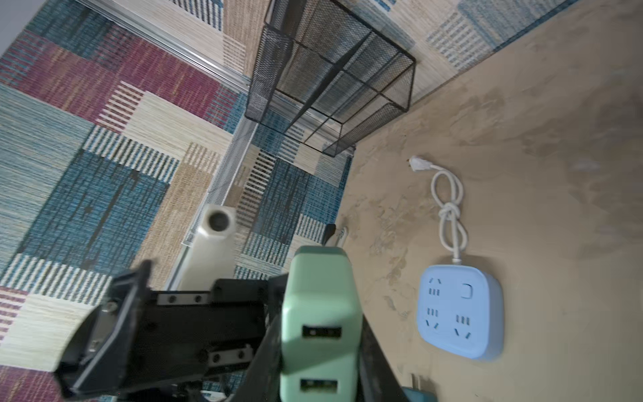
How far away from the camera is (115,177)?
0.601 metres

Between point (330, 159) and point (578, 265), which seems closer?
point (578, 265)

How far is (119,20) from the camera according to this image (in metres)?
0.638

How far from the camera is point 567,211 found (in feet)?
0.798

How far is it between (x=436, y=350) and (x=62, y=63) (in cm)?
101.7

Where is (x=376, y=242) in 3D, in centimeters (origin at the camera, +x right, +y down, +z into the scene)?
(13.5, 9.4, 51.7)

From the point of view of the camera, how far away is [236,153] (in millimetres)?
696

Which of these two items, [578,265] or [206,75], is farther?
[206,75]

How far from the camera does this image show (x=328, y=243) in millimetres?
641

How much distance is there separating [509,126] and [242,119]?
26.00 inches

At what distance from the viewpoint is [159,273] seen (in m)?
0.615

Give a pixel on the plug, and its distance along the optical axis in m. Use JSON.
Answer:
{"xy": [320, 313], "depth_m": 0.070}

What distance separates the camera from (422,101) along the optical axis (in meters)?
0.556

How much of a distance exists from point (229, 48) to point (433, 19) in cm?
52.4

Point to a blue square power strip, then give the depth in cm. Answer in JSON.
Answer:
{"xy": [459, 312], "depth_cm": 27.5}

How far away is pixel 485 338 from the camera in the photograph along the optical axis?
0.796ft

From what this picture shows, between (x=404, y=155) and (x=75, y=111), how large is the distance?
0.843 metres

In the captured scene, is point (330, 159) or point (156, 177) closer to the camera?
point (156, 177)

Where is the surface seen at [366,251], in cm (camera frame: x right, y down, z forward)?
(11.7, 11.8, 54.0)
